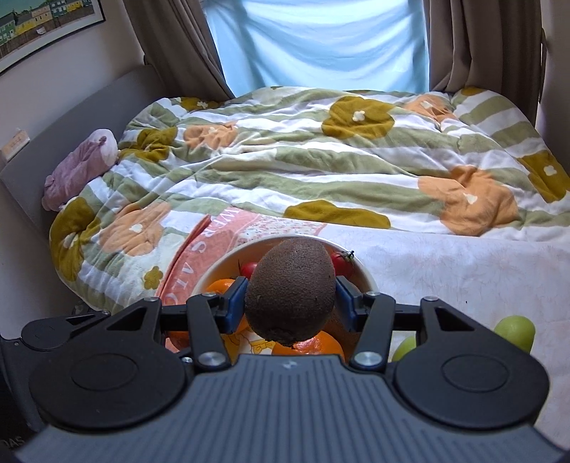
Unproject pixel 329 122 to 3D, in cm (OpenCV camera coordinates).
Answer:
(14.6, -33.8, 88.3)

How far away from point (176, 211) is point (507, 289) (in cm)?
83.2

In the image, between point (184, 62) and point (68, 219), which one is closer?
point (68, 219)

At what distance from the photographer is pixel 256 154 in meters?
0.827

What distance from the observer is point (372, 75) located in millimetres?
1209

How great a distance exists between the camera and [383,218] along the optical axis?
56.7cm

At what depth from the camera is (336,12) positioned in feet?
3.351

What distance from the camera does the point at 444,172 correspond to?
2.062 ft

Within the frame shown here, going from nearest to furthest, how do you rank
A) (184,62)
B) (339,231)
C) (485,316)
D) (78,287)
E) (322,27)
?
(485,316), (339,231), (78,287), (322,27), (184,62)

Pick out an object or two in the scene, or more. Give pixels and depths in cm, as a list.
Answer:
- brown kiwi (290, 289): 11.4 cm

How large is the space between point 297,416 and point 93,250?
897 mm

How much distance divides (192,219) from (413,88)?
1260 millimetres

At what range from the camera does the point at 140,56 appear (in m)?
1.213

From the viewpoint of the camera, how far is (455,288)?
24.7cm

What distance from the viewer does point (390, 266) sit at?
0.947 feet

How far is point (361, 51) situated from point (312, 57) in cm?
26.2

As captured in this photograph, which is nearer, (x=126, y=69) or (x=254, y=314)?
(x=254, y=314)

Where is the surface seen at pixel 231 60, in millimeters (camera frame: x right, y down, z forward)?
(-337, -938, 1350)
